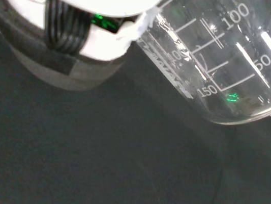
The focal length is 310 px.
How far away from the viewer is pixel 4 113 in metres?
0.213

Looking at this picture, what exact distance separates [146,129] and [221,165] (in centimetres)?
10.6

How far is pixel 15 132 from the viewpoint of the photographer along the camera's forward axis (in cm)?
21.6

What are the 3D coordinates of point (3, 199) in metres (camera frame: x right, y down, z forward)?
(-0.085, 0.063, 0.207)

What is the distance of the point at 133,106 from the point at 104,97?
3.0cm

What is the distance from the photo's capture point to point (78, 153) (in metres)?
0.240

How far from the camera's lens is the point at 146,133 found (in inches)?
10.98

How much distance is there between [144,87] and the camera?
0.925 ft

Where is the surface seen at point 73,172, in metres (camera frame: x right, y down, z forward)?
(-0.046, 0.053, 0.237)

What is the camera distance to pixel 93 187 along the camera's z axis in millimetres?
244

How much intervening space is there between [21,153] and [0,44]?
7.5 cm

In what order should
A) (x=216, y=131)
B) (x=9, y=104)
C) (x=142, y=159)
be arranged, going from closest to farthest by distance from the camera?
(x=9, y=104)
(x=142, y=159)
(x=216, y=131)

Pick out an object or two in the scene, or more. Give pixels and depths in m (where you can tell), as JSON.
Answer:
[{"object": "black cloth", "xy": [108, 169], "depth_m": 0.254}, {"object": "handheld beaker", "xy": [230, 57]}]

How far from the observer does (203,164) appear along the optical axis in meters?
0.316

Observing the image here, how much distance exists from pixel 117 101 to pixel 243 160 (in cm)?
17.6

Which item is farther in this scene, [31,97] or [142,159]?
[142,159]

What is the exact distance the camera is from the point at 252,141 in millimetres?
364

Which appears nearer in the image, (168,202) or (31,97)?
(31,97)
